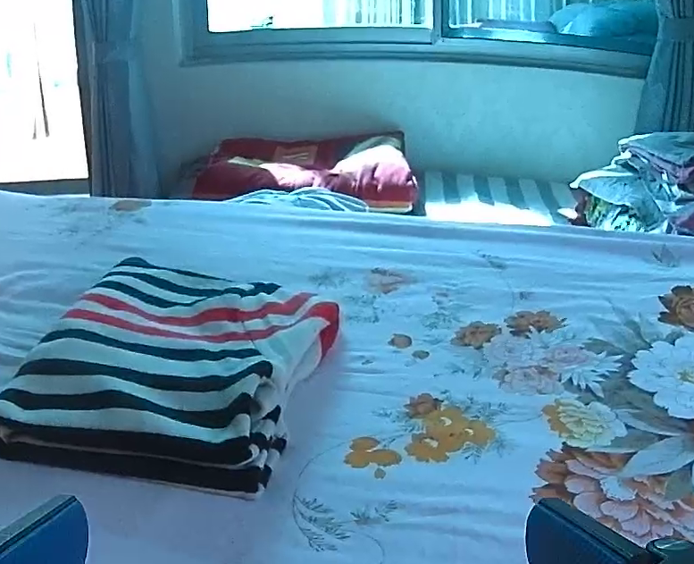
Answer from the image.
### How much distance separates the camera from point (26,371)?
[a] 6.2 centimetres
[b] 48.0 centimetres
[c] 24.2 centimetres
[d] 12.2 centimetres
[b] 48.0 centimetres

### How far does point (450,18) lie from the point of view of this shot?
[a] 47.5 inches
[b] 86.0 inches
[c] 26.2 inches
[b] 86.0 inches

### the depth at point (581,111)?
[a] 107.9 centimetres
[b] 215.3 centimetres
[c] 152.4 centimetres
[b] 215.3 centimetres

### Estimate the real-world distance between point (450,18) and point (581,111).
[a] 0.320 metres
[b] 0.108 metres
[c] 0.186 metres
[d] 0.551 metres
[d] 0.551 metres

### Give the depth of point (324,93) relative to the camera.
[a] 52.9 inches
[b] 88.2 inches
[b] 88.2 inches

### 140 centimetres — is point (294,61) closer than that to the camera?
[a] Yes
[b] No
[b] No

